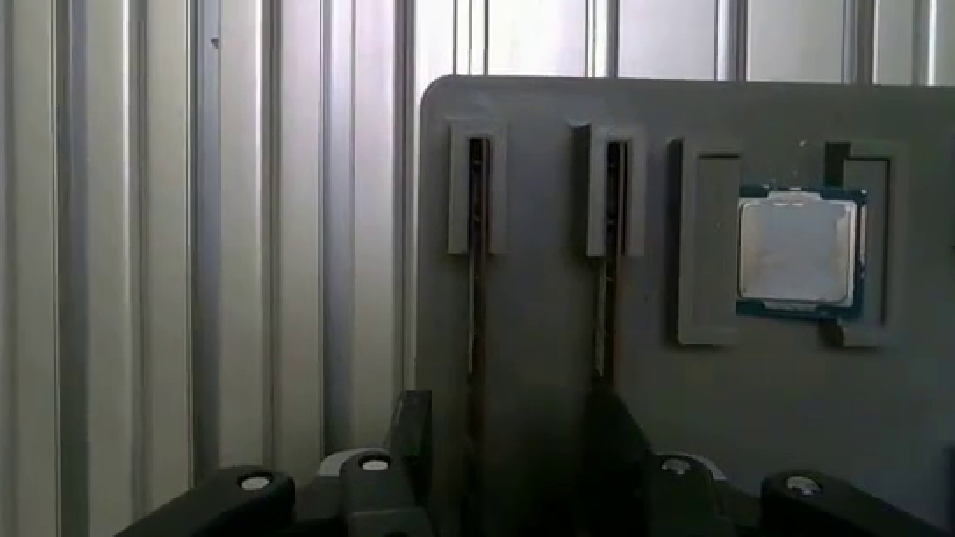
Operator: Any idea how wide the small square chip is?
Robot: The small square chip is roughly 3.4 cm across.
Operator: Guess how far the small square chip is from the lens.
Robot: Seen from the camera, the small square chip lies at a depth of 19.3 cm.
